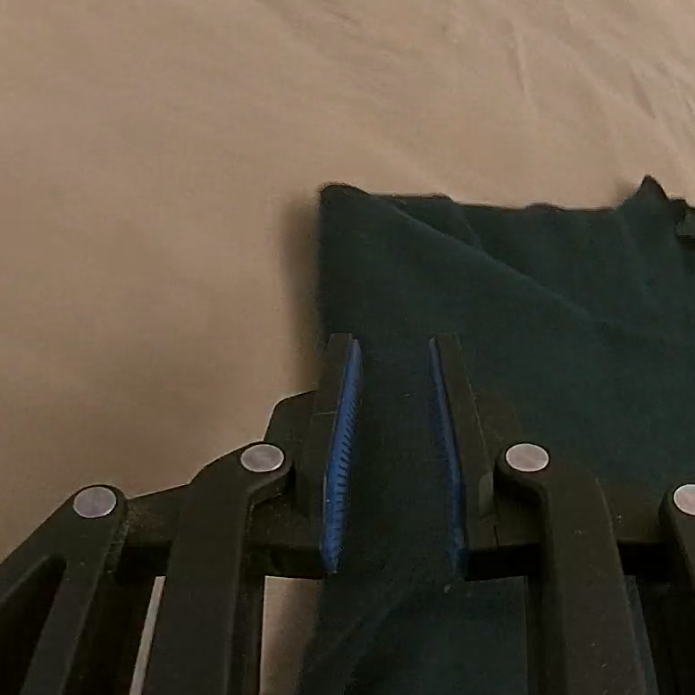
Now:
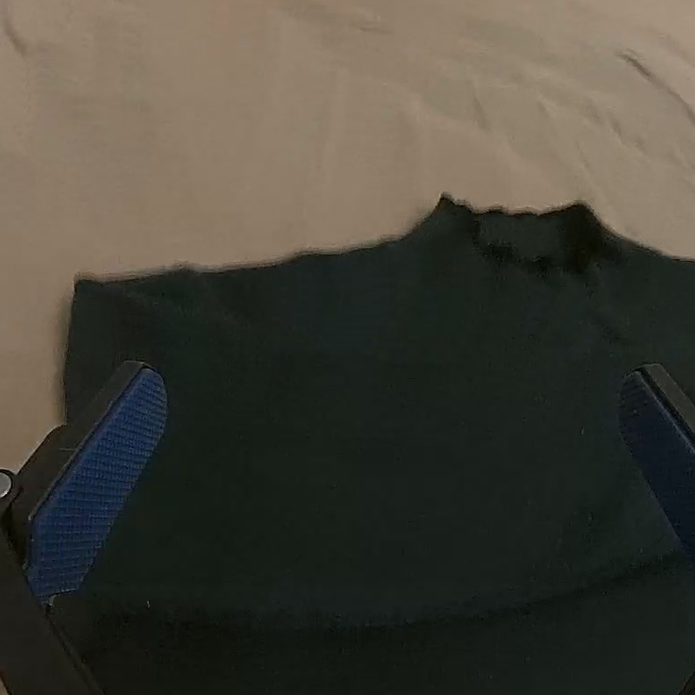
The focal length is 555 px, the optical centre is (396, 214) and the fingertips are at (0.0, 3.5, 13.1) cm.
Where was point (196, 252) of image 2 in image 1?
[430, 174]
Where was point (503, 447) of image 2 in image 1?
out of view
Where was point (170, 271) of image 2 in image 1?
[429, 196]
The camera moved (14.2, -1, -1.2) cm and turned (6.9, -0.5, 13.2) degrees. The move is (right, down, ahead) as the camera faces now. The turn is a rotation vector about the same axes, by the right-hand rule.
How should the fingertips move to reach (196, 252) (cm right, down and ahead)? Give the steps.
Match in image 1: (430, 174)
Lens distortion: small
Without the rotation = (430, 174) rotated by (-6.9, 0.5, -13.2) degrees = (432, 233)
Parallax in x = 432 - 196 = 236 px
Pixels from centre = 432 - 396 = 36 px
Depth = (focal length * move right - pixels from centre * move ahead) / parallax = (555 * 14.2 - 36 * (-1.2)) / 236 = (7881 - (-43.2)) / 236 = 7924.2 / 236 = 33.6 cm
Right of the camera: about -12.7 cm
Down from the camera: about 2.4 cm
From the fingertips = (right, down, depth) - fingertips = (-12.7, 2.4, 33.6) - (0.0, 3.5, 13.1) = (-12.7, -1.1, 20.5) cm
Between the fingers? no
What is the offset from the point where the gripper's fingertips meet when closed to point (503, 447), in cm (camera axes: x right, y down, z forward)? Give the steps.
Match in image 1: out of view, so can't triangulate
Depth by eye: about 23.9 cm
Right of the camera: about 5.0 cm
Down from the camera: about 10.8 cm
From the fingertips = (right, down, depth) - fingertips = (5.0, 10.8, 23.9) - (0.0, 3.5, 13.1) = (5.0, 7.3, 10.8) cm
Between the fingers? no
